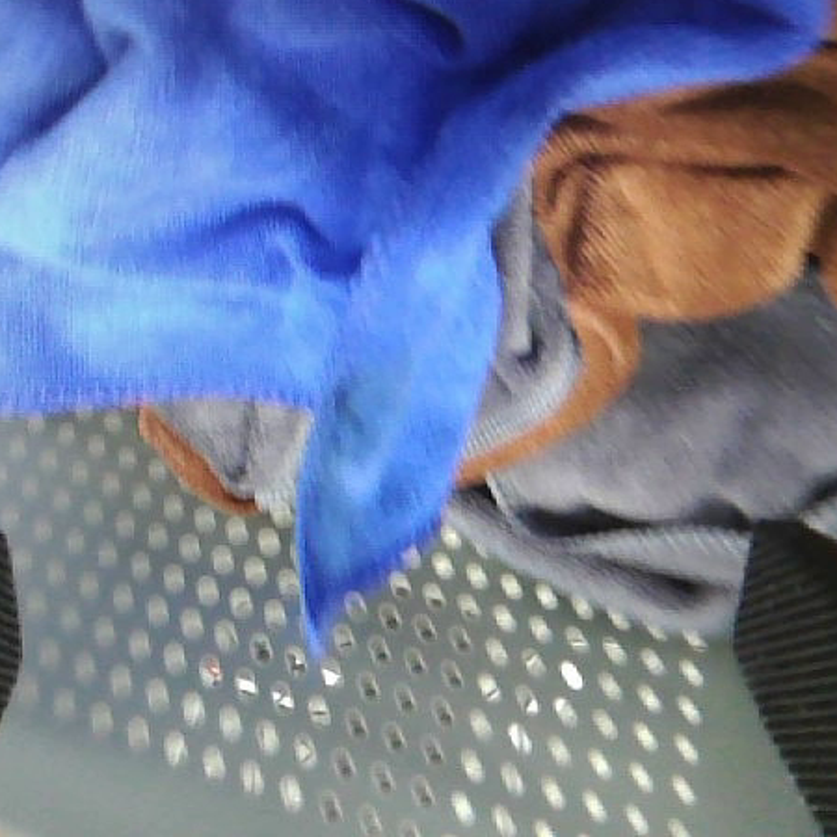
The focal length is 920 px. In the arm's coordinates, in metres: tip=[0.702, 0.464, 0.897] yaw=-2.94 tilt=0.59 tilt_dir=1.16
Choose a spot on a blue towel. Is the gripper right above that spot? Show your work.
Blue towel: at (151, 172)
Where the gripper would land: (574, 122)
Gap right in the image ≈ -0.070 m
Gap up in the image ≈ 0.002 m
Image right, in the arm's axes = (cos(yaw), sin(yaw)) = (cos(-2.94), sin(-2.94)) = (-0.980, -0.200)
Image up, in the arm's axes = (-sin(yaw), cos(yaw)) = (0.200, -0.980)
Move = gap right · image right + gap up · image up = -0.070 · (-0.980, -0.200) + 0.002 · (0.200, -0.980) = (0.069, 0.012) m
Goal = tip + move = (0.702, 0.464) + (0.069, 0.012) = (0.771, 0.476) m
Length of the move = √(0.069² + 0.012²) = 0.070 m
Lined up (within 0.02 m)? 0.070 ≥ 0.02, so no
